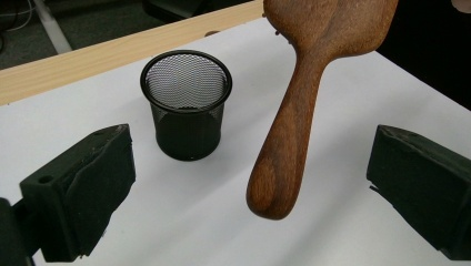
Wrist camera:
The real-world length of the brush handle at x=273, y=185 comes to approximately 9.6 cm.
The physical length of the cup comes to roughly 12.7 cm.
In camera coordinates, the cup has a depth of 28.9 cm.
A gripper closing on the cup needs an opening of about 8.2 cm.
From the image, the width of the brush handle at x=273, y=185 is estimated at 2.3 cm.
